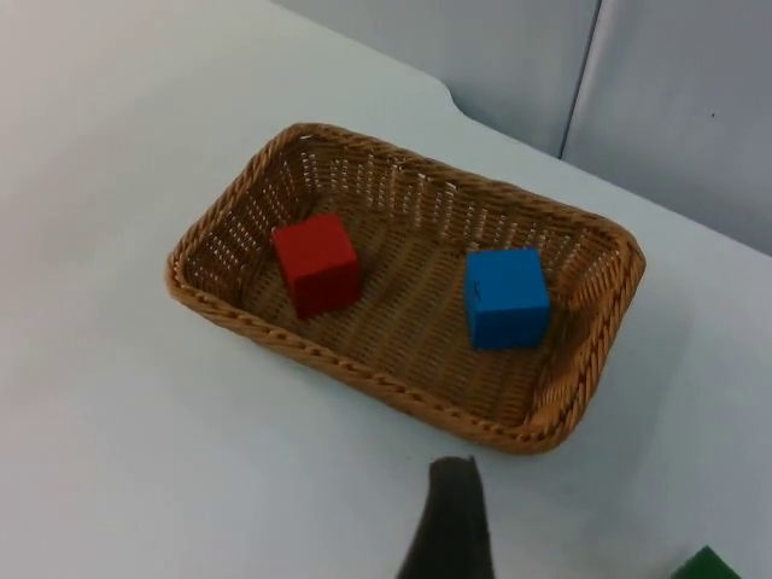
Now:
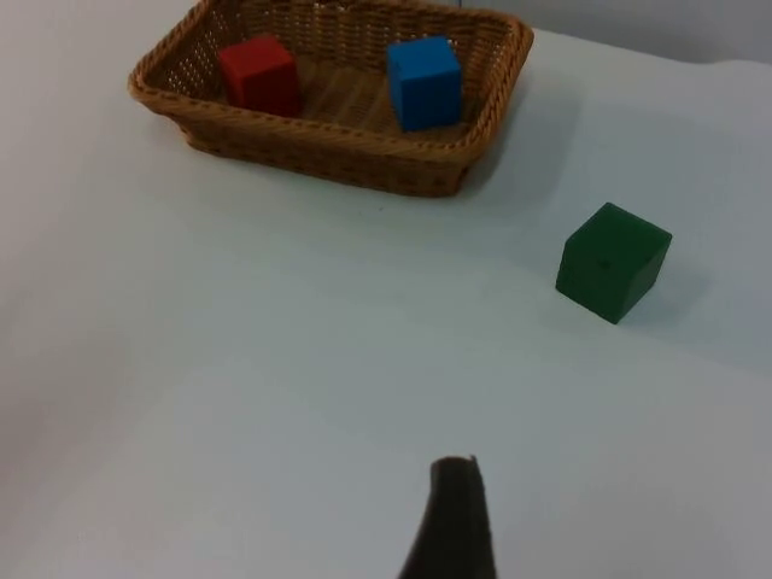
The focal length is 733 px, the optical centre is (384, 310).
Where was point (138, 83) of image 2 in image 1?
[175, 275]
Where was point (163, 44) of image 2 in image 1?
[212, 212]
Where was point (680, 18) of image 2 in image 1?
out of view
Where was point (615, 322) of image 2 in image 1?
out of view
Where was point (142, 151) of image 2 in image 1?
[177, 324]
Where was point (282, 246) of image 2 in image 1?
[313, 497]
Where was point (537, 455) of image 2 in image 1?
out of view
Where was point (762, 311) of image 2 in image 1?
out of view
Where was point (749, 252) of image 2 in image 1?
out of view
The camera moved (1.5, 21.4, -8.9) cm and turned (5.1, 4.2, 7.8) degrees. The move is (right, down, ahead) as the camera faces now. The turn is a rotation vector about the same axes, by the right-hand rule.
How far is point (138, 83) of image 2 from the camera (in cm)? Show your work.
Match in image 1: (175, 275)
Lens distortion: small
Corrected for the turn = (175, 275) rotated by (-5.1, -4.2, -7.8) degrees = (117, 373)
Disparity in y = 373 - 83 = 290 px
Pixels from centre = 373 - 310 = 63 px
Depth = (focal length * move down - pixels from centre * move ahead) / disparity = (733 * 21.4 - 63 * (-8.9)) / 290 = (15686.2 - (-560.7)) / 290 = 16246.9 / 290 = 56.0 cm
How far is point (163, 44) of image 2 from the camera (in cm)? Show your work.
Match in image 1: (212, 212)
Lens distortion: small
Corrected for the turn = (212, 212) rotated by (-5.1, -4.2, -7.8) degrees = (148, 304)
Disparity in y = 304 - 44 = 260 px
Pixels from centre = 304 - 310 = -6 px
Depth = (focal length * move down - pixels from centre * move ahead) / disparity = (733 * 21.4 - (-6) * (-8.9)) / 260 = (15686.2 - 53.4) / 260 = 15632.8 / 260 = 60.1 cm
